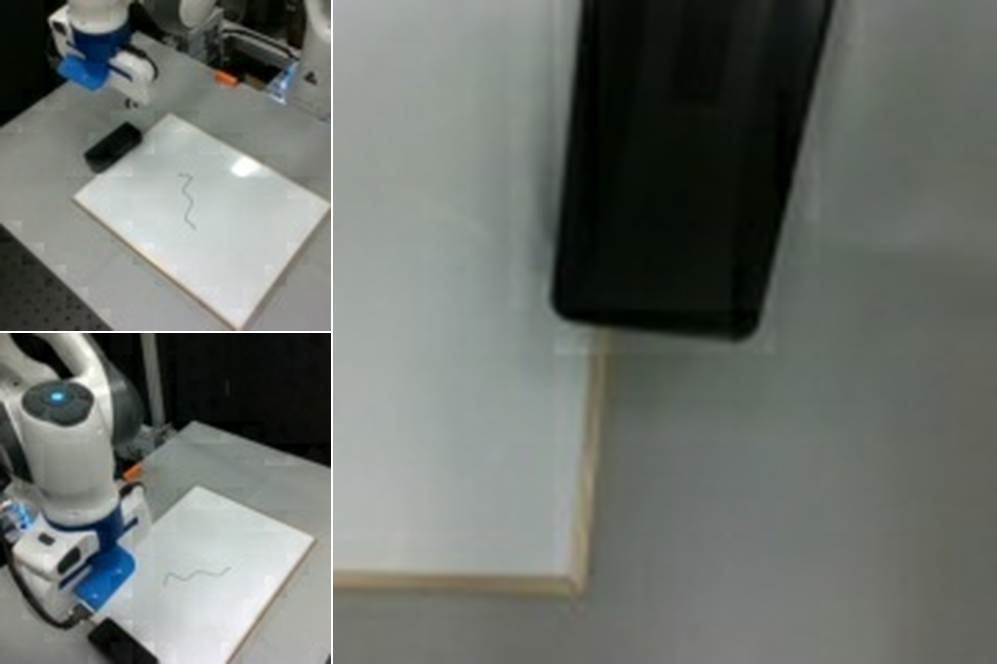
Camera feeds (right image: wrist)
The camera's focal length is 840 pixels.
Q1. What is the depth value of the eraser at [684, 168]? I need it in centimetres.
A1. 17.7

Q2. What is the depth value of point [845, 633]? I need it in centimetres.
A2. 28.5

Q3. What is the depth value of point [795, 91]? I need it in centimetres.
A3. 17.3

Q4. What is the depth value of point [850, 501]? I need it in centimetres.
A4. 26.8

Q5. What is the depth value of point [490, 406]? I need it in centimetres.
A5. 23.3

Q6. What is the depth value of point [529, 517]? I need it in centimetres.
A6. 25.0

